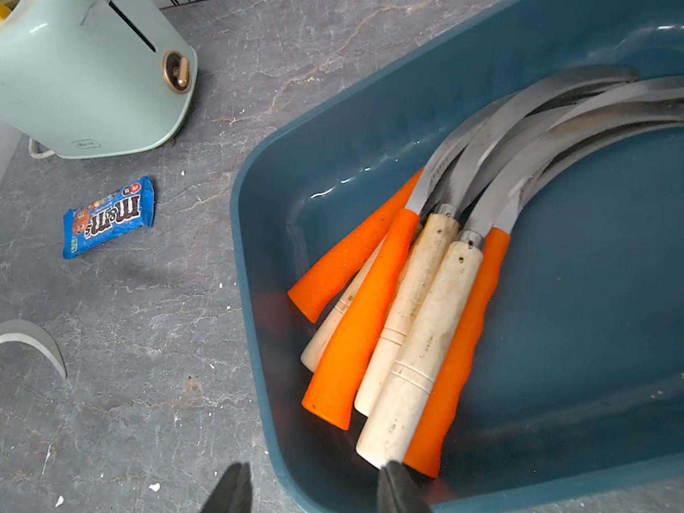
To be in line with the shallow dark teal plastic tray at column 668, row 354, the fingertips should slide 7.7 inches right.
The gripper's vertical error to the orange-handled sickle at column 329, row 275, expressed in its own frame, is 1.7 inches down.
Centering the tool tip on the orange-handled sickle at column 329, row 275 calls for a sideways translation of 0.4 inches right.
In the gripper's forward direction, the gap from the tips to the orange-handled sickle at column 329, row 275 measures 7.5 inches.
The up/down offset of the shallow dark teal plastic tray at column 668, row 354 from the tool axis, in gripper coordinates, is 1.8 inches down.
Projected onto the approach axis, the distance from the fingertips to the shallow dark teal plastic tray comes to 4.2 inches.
